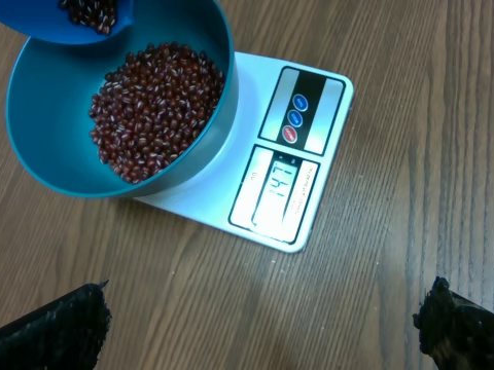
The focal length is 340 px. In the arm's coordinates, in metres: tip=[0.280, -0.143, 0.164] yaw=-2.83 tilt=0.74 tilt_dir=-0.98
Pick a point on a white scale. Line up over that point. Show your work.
White scale: pixel (252, 195)
Spot straight below the gripper: (321, 283)
Gap right in the image: about -0.051 m
Gap up in the image: about 0.067 m
Image right, in the arm's axes = (cos(yaw), sin(yaw)) = (cos(-2.83), sin(-2.83)) = (-0.952, -0.307)
Image up, in the arm's axes = (-sin(yaw), cos(yaw)) = (0.307, -0.952)
Move = gap right * image right + gap up * image up = -0.051 * (-0.952, -0.307) + 0.067 * (0.307, -0.952) = (0.069, -0.048) m
New position = tip + move = (0.280, -0.143) + (0.069, -0.048) = (0.349, -0.191) m
Length of the move = sqrt(0.069^2 + (-0.048)^2) = 0.084 m
Lined up before the move (within 0.02 m)? 0.084 >= 0.02, so no
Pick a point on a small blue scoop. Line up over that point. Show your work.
Small blue scoop: pixel (35, 16)
Spot straight below the gripper: (321, 283)
Gap right in the image: about -0.188 m
Gap up in the image: about 0.182 m
Image right, in the arm's axes = (cos(yaw), sin(yaw)) = (cos(-2.83), sin(-2.83)) = (-0.952, -0.307)
Image up, in the arm's axes = (-sin(yaw), cos(yaw)) = (0.307, -0.952)
Move = gap right * image right + gap up * image up = -0.188 * (-0.952, -0.307) + 0.182 * (0.307, -0.952) = (0.235, -0.116) m
New position = tip + move = (0.280, -0.143) + (0.235, -0.116) = (0.515, -0.259) m
Length of the move = sqrt(0.235^2 + (-0.116)^2) = 0.262 m
Lined up before the move (within 0.02 m)? 0.262 >= 0.02, so no
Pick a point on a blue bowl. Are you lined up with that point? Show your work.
Blue bowl: pixel (60, 71)
Spot straight below the gripper: (321, 283)
Gap right in the image: about -0.194 m
Gap up in the image: about 0.159 m
Image right, in the arm's axes = (cos(yaw), sin(yaw)) = (cos(-2.83), sin(-2.83)) = (-0.952, -0.307)
Image up, in the arm's axes = (-sin(yaw), cos(yaw)) = (0.307, -0.952)
Move = gap right * image right + gap up * image up = -0.194 * (-0.952, -0.307) + 0.159 * (0.307, -0.952) = (0.234, -0.092) m
New position = tip + move = (0.280, -0.143) + (0.234, -0.092) = (0.514, -0.235) m
Length of the move = sqrt(0.234^2 + (-0.092)^2) = 0.251 m
Lined up (within 0.02 m)? 0.251 >= 0.02, so no
